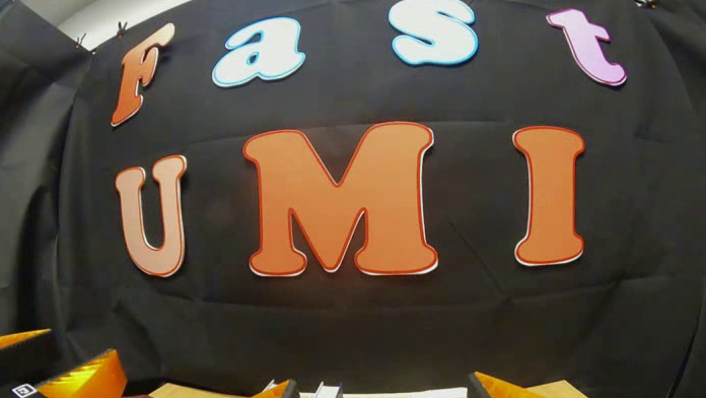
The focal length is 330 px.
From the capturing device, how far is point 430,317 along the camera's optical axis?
542 millimetres

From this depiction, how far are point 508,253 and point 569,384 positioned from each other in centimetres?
42.8

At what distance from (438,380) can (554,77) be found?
2.458 feet

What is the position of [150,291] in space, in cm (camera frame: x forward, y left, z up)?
(65.6, 50.0, -23.7)

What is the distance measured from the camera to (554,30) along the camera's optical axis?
537mm

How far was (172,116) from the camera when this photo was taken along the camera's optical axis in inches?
25.74

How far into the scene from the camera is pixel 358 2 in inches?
23.75

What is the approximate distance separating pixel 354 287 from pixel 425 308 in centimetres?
13.5

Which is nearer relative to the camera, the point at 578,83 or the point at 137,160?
the point at 578,83

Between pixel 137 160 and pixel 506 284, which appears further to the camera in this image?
pixel 137 160

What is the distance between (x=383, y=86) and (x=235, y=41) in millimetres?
389

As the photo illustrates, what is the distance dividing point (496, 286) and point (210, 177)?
0.596 metres

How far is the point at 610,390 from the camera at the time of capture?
478mm

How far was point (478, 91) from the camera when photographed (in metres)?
0.543

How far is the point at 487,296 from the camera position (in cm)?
52.1

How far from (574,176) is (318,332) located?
0.597 m

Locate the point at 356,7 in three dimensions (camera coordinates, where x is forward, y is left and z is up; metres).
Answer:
(0.603, -0.001, 0.481)

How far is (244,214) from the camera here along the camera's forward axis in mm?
597

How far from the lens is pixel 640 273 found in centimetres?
47.9

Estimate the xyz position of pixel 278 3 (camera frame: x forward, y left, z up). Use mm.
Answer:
(642, 183, 543)
